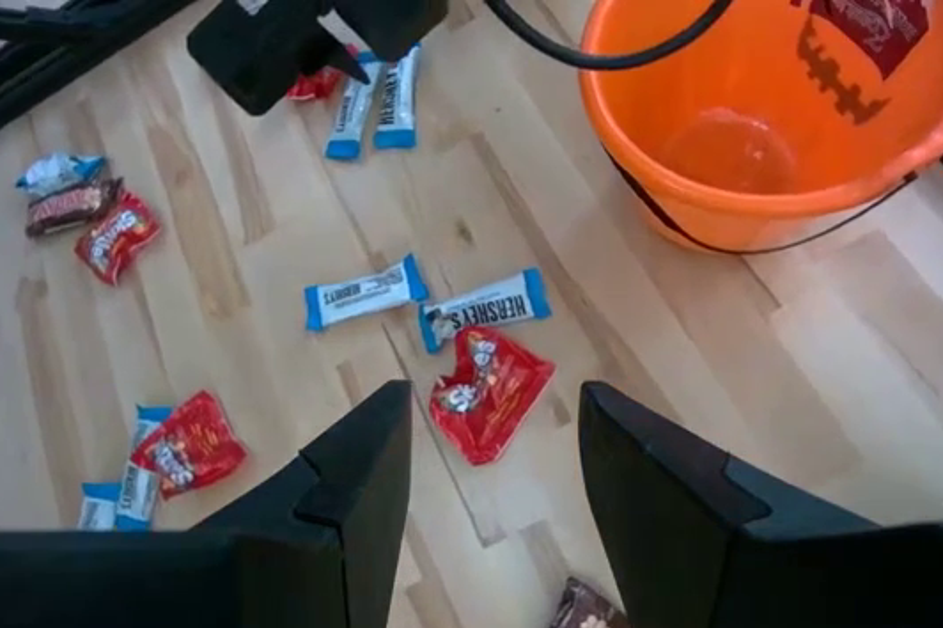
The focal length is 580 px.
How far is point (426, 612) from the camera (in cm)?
35.6
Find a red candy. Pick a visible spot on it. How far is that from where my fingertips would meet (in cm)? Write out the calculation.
Where the fingertips would meet: at (510, 414), depth ≈ 10.9 cm
Red candy: at (483, 398), depth ≈ 36.8 cm
Forward = object depth − fingertip depth = 36.8 − 10.9 = 25.9 cm
Right of the fingertips ≈ 0.8 cm
Down from the fingertips ≈ 3.4 cm
Total distance = √(forward² + right² + down²) = √(25.9² + 0.8² + 3.4²) = 26.1 cm
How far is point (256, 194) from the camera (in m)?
0.477
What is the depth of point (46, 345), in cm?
49.3
